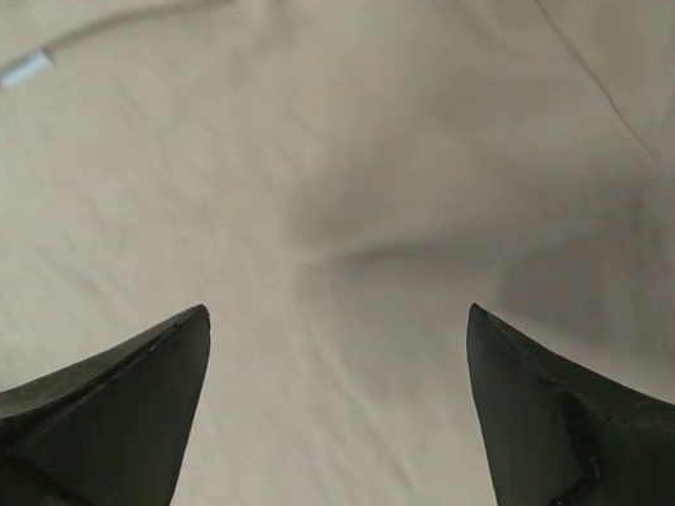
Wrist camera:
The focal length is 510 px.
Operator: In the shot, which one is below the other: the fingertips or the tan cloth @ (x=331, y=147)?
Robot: the fingertips
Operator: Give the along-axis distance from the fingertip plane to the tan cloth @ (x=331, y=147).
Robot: ~48 mm
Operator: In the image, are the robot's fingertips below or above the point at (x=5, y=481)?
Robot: above
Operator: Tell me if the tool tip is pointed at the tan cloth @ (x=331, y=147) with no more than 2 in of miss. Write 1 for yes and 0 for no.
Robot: 1
